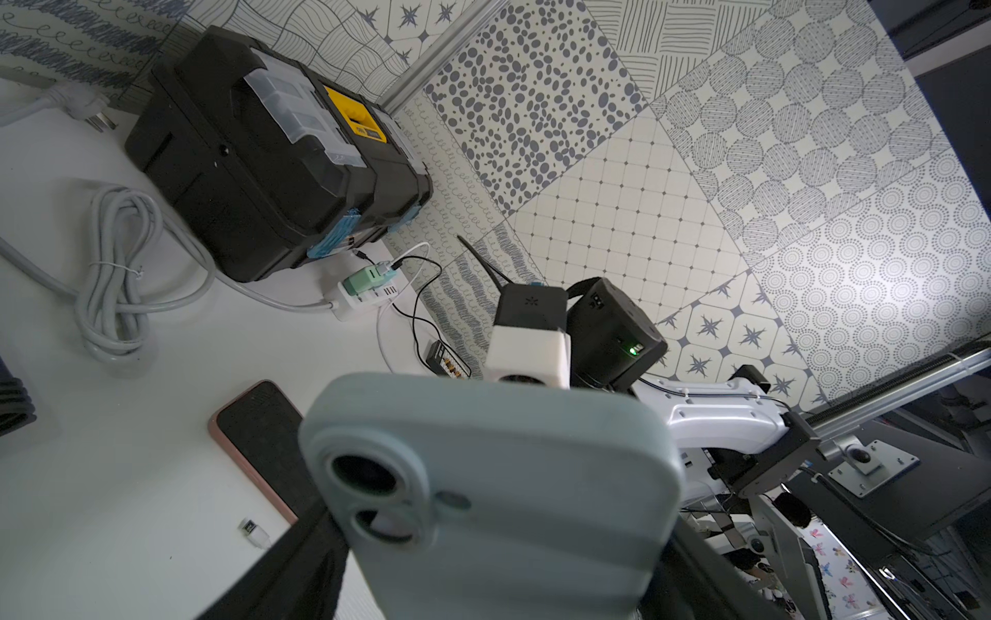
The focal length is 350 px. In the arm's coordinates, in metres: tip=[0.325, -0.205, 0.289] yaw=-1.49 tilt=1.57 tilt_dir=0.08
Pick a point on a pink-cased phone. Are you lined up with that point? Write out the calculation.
Pink-cased phone: at (257, 439)
Where the gripper would land if it went straight down: below the picture
Error right in the picture ~ -0.007 m
Error up in the picture ~ 0.166 m
Picture right, in the arm's axes = (cos(yaw), sin(yaw)) = (cos(-1.49), sin(-1.49)) = (0.081, -0.997)
Picture up, in the arm's axes = (-sin(yaw), cos(yaw)) = (0.997, 0.081)
Move = error right * picture right + error up * picture up = -0.007 * (0.081, -0.997) + 0.166 * (0.997, 0.081) = (0.165, 0.020) m
Target = tip + move = (0.325, -0.205) + (0.165, 0.020) = (0.490, -0.185) m
Distance to move = sqrt(0.165**2 + 0.020**2) = 0.166 m
Lined up (within 0.02 m)? 0.166 >= 0.02, so no
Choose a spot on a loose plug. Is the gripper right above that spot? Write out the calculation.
Loose plug: at (255, 531)
Where the gripper would land if it went straight down: below the picture
Error right in the picture ~ 0.035 m
Error up in the picture ~ 0.111 m
Picture right, in the arm's axes = (cos(yaw), sin(yaw)) = (cos(-1.49), sin(-1.49)) = (0.081, -0.997)
Picture up, in the arm's axes = (-sin(yaw), cos(yaw)) = (0.997, 0.081)
Move = error right * picture right + error up * picture up = 0.035 * (0.081, -0.997) + 0.111 * (0.997, 0.081) = (0.114, -0.026) m
Target = tip + move = (0.325, -0.205) + (0.114, -0.026) = (0.439, -0.231) m
Distance to move = sqrt(0.114**2 + (-0.026)**2) = 0.117 m
Lined up (within 0.02 m)? 0.117 >= 0.02, so no
